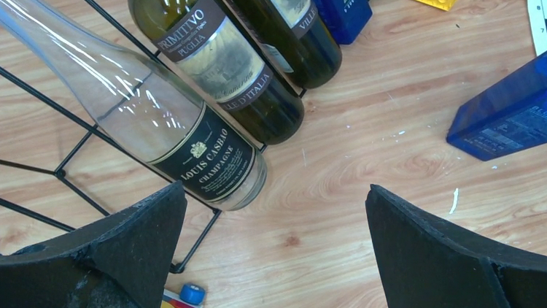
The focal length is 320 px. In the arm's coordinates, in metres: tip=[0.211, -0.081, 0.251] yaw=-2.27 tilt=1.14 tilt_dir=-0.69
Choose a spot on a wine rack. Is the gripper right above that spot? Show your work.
Wine rack: pixel (58, 170)
Going straight down, the gripper lands at: (278, 215)
Gap right in the image ≈ -0.275 m
Gap up in the image ≈ 0.051 m
Image right, in the arm's axes = (cos(yaw), sin(yaw)) = (cos(-2.27), sin(-2.27)) = (-0.644, -0.765)
Image up, in the arm's axes = (-sin(yaw), cos(yaw)) = (0.765, -0.644)
Move = gap right * image right + gap up * image up = -0.275 * (-0.644, -0.765) + 0.051 * (0.765, -0.644) = (0.216, 0.178) m
Target = tip + move = (0.211, -0.081) + (0.216, 0.178) = (0.427, 0.097) m
Length of the move = sqrt(0.216^2 + 0.178^2) = 0.280 m
Lined up (within 0.02 m)? 0.280 >= 0.02, so no
